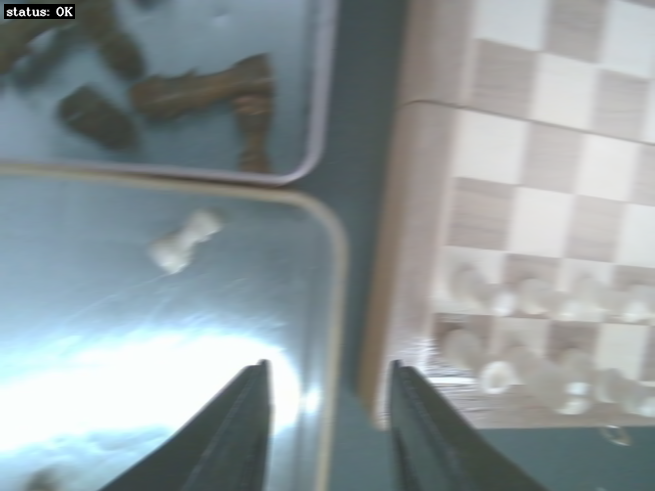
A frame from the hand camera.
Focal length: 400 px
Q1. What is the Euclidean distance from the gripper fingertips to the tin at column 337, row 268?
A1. Around 4.5 centimeters

